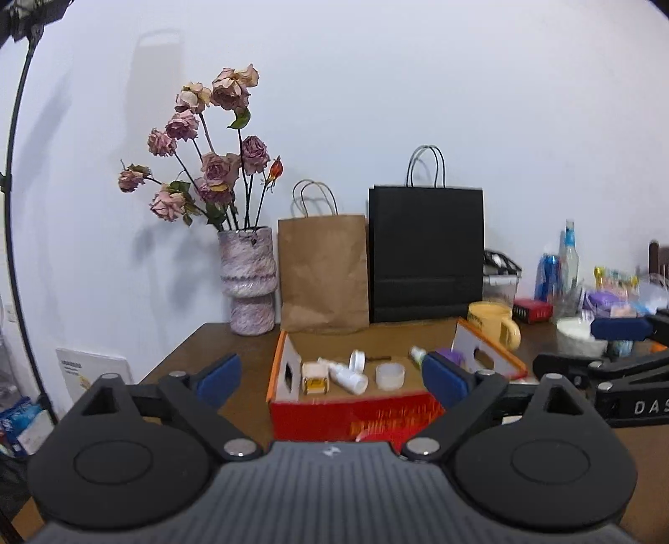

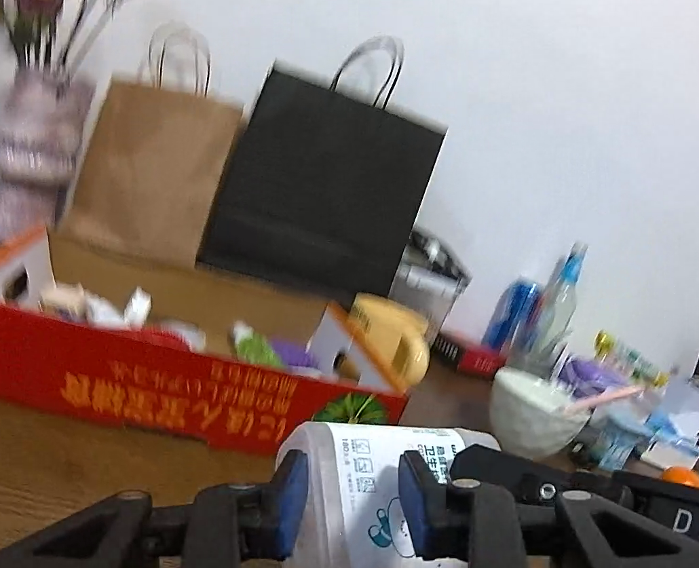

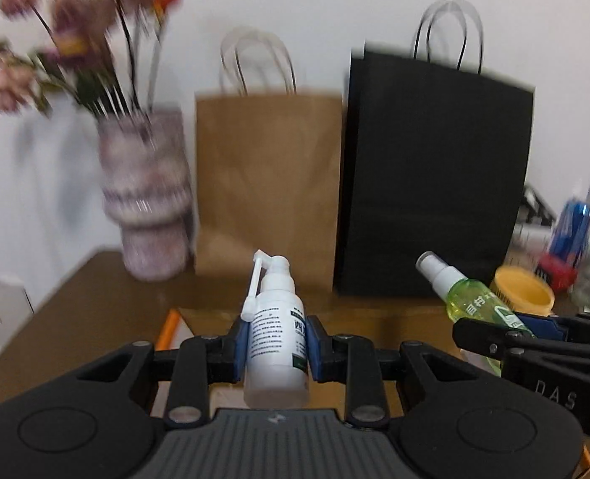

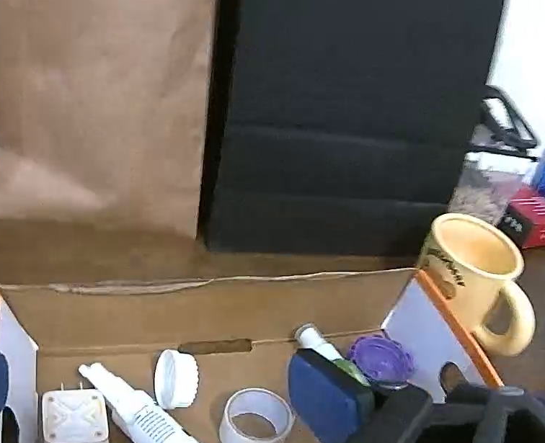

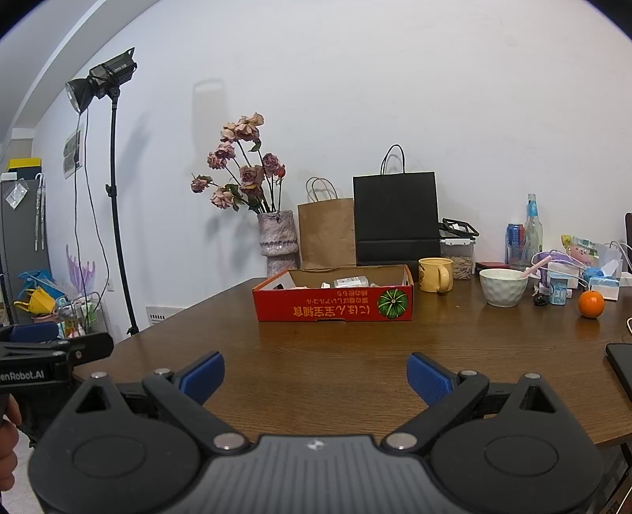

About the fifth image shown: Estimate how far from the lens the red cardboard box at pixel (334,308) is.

57.6 cm

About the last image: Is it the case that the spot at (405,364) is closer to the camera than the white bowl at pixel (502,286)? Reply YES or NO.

YES

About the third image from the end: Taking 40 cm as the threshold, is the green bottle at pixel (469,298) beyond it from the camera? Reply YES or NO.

NO

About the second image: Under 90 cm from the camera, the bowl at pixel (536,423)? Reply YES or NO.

YES

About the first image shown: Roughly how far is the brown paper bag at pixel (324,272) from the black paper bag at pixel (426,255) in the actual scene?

22.9 cm

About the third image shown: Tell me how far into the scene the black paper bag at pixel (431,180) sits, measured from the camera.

35.7 cm

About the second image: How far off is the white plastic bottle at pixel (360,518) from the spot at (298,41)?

71.3 cm

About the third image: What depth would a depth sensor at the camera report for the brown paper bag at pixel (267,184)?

40.8 cm

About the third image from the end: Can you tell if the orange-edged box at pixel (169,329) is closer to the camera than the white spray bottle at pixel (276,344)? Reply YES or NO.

NO

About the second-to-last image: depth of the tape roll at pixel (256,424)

35.1 cm

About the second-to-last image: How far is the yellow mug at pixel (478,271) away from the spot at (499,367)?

9.7 cm

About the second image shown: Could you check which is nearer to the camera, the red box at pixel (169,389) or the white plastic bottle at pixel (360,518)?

the white plastic bottle

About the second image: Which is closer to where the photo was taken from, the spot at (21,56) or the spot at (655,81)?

the spot at (21,56)

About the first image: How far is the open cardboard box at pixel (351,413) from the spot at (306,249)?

45.2 cm

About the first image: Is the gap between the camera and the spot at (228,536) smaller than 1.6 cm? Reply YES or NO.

NO

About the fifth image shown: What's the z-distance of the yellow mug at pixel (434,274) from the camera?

70.1 cm

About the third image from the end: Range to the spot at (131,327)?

33.4 cm

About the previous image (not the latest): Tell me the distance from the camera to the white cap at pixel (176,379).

32.8 cm

